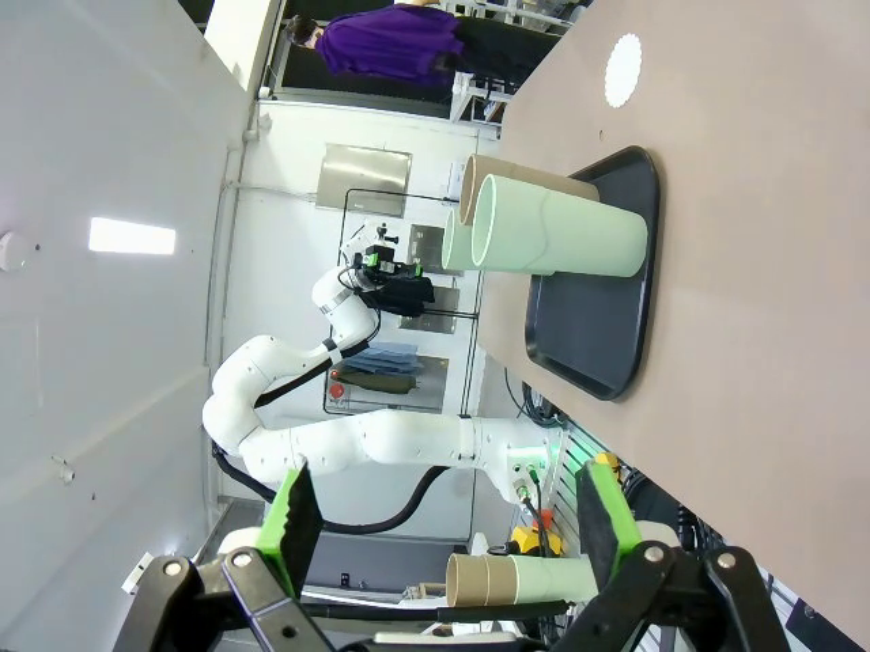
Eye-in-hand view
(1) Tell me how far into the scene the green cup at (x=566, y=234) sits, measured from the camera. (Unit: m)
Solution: roughly 0.424 m
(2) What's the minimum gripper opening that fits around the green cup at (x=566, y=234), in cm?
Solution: roughly 7.2 cm
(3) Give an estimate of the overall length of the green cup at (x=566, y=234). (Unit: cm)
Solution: roughly 16.9 cm
